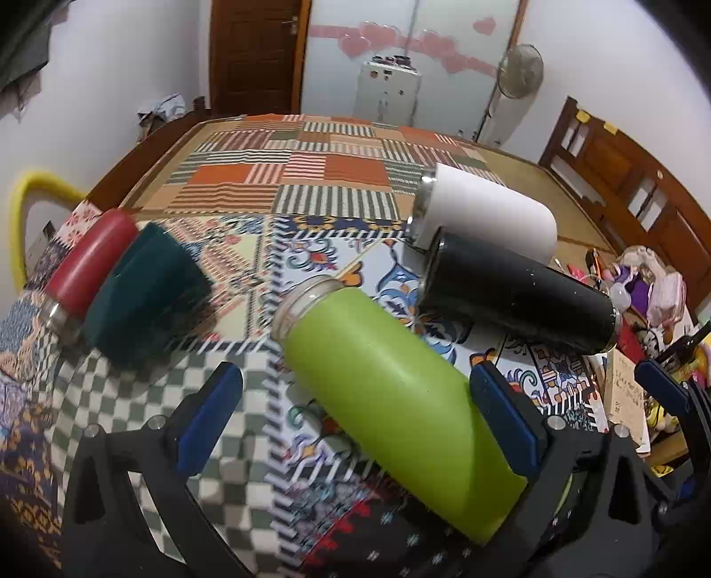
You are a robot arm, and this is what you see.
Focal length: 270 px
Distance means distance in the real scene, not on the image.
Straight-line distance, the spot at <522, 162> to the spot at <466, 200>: 147.8 cm.
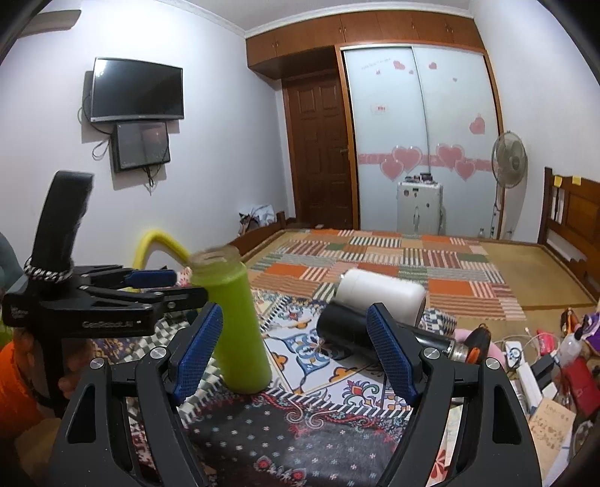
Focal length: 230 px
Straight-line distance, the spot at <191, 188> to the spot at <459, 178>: 229.0 cm.
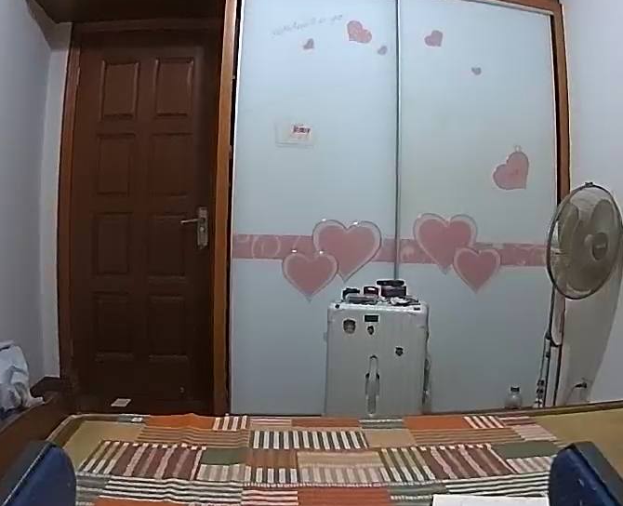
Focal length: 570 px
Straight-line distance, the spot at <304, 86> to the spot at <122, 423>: 157.3 cm.
